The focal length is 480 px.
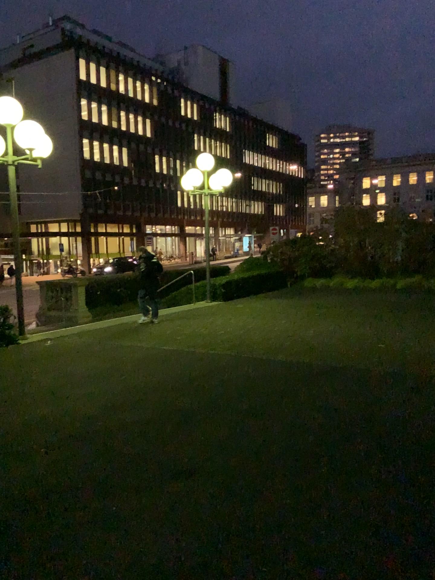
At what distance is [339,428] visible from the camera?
4.12 metres

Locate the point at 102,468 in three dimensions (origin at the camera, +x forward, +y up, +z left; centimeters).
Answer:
(348, -134, 83)

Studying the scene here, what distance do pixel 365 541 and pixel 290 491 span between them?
632mm

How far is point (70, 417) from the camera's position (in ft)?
15.0

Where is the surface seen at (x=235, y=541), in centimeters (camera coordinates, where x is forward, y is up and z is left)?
(259, -139, -10)

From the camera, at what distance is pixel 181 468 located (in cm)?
345

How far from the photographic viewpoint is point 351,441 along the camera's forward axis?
12.6 feet

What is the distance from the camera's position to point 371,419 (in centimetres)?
430

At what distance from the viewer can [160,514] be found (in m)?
2.87

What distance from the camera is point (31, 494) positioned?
10.3 feet

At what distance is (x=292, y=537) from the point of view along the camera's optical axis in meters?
2.62

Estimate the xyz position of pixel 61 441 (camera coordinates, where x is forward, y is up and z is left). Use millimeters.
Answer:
(4008, -1319, 1295)

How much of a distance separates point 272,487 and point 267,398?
5.74 feet

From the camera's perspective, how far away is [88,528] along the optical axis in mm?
2758
